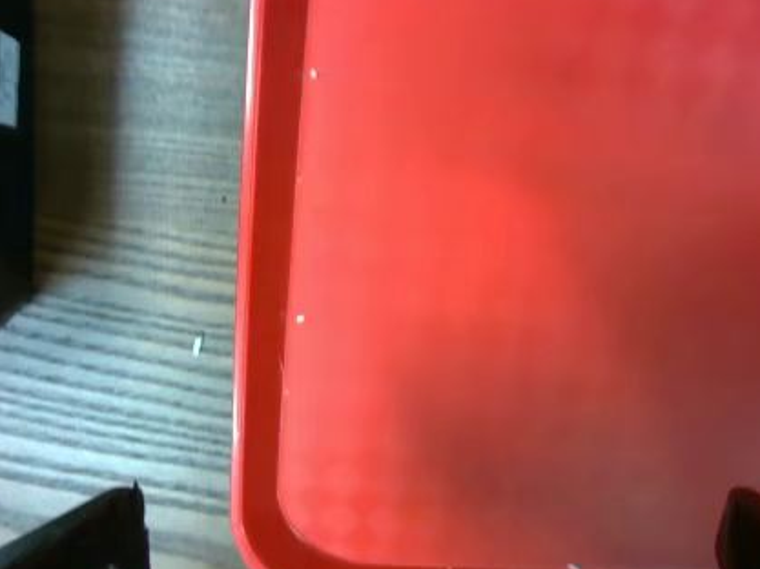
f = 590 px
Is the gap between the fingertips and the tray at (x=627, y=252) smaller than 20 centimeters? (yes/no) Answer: Yes
